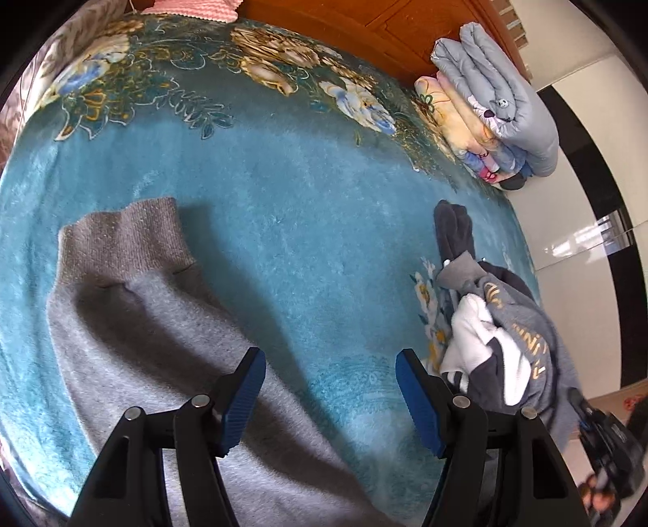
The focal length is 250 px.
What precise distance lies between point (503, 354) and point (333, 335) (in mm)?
196

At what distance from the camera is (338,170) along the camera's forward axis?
293 millimetres

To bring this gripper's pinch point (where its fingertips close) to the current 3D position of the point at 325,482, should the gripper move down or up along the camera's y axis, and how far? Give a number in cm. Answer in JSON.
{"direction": "down", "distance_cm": 11.0}

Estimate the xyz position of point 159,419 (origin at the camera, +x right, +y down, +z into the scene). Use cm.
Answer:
(-5.7, 4.7, 6.1)

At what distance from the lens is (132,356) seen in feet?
0.324

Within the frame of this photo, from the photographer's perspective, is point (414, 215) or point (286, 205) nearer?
point (286, 205)

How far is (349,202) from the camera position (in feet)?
0.927

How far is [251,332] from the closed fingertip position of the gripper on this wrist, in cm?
7.0

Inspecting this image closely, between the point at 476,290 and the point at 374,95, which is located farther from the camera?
the point at 374,95

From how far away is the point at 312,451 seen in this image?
152mm

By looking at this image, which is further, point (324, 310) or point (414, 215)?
point (414, 215)

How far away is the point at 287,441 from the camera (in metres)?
0.144

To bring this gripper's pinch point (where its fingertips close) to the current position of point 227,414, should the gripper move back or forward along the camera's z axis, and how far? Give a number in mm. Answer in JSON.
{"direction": "back", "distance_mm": 65}

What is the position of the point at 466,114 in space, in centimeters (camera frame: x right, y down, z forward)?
(45.6, -55.3, 57.8)

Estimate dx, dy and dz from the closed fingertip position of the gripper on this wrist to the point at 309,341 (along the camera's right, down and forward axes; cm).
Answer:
(-1.4, 1.3, 6.8)

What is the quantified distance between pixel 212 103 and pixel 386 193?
0.268m

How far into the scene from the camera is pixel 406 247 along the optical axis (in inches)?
12.64

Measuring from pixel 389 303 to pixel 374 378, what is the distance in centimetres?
8.5

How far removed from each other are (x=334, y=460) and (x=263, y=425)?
0.067m

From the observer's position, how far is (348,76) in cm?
44.0

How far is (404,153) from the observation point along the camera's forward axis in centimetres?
43.3

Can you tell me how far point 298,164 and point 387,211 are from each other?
0.138 metres

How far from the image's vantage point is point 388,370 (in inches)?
9.27

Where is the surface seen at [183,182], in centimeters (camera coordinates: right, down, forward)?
(-12.2, -8.5, 17.3)

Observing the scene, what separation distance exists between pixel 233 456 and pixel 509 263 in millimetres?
870

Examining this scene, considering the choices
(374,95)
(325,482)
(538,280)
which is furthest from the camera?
(538,280)

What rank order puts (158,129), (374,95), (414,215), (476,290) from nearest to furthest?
(158,129)
(476,290)
(414,215)
(374,95)
